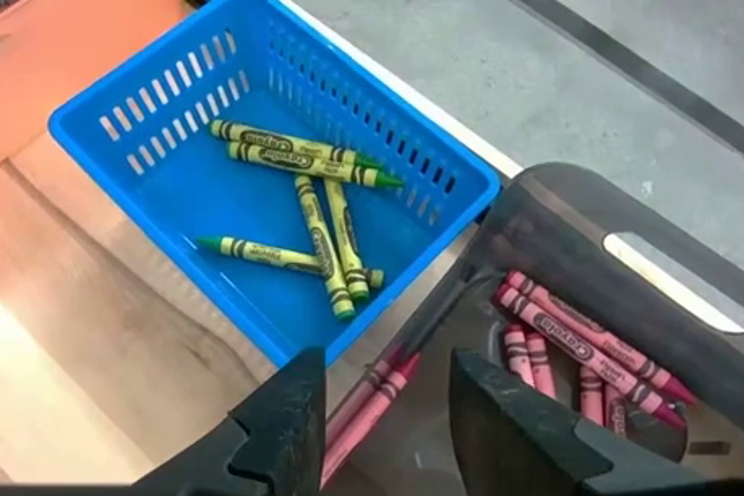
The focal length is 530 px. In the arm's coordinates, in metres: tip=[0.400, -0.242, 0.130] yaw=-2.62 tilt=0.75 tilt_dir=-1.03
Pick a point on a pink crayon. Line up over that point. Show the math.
Pink crayon: pixel (587, 329)
Spot straight below the gripper: (378, 443)
Error right in the picture ≈ 0.092 m
Error up in the picture ≈ 0.046 m
Picture right, in the arm's axes = (cos(yaw), sin(yaw)) = (cos(-2.62), sin(-2.62)) = (-0.867, -0.498)
Picture up, in the arm's axes = (-sin(yaw), cos(yaw)) = (0.498, -0.867)
Move = error right × picture right + error up × picture up = 0.092 × (-0.867, -0.498) + 0.046 × (0.498, -0.867) = (-0.057, -0.086) m
New position = tip + move = (0.400, -0.242) + (-0.057, -0.086) = (0.343, -0.328) m
Length of the move = √((-0.057)² + (-0.086)²) = 0.103 m
Already lined up (within 0.02 m)? 0.103 ≥ 0.02, so no
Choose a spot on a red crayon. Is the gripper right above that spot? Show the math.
Red crayon: pixel (590, 386)
Spot straight below the gripper: (378, 443)
Error right in the picture ≈ 0.093 m
Error up in the picture ≈ 0.023 m
Picture right, in the arm's axes = (cos(yaw), sin(yaw)) = (cos(-2.62), sin(-2.62)) = (-0.867, -0.498)
Picture up, in the arm's axes = (-sin(yaw), cos(yaw)) = (0.498, -0.867)
Move = error right × picture right + error up × picture up = 0.093 × (-0.867, -0.498) + 0.023 × (0.498, -0.867) = (-0.069, -0.066) m
New position = tip + move = (0.400, -0.242) + (-0.069, -0.066) = (0.331, -0.308) m
Length of the move = √((-0.069)² + (-0.066)²) = 0.095 m
Lined up (within 0.02 m)? 0.095 ≥ 0.02, so no
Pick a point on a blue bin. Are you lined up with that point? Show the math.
Blue bin: pixel (245, 67)
Spot straight below the gripper: (378, 443)
Error right in the picture ≈ -0.064 m
Error up in the picture ≈ 0.179 m
Picture right, in the arm's axes = (cos(yaw), sin(yaw)) = (cos(-2.62), sin(-2.62)) = (-0.867, -0.498)
Picture up, in the arm's axes = (-sin(yaw), cos(yaw)) = (0.498, -0.867)
Move = error right × picture right + error up × picture up = -0.064 × (-0.867, -0.498) + 0.179 × (0.498, -0.867) = (0.145, -0.123) m
New position = tip + move = (0.400, -0.242) + (0.145, -0.123) = (0.545, -0.365) m
Length of the move = √(0.145² + (-0.123)²) = 0.190 m
Lined up (within 0.02 m)? 0.190 ≥ 0.02, so no
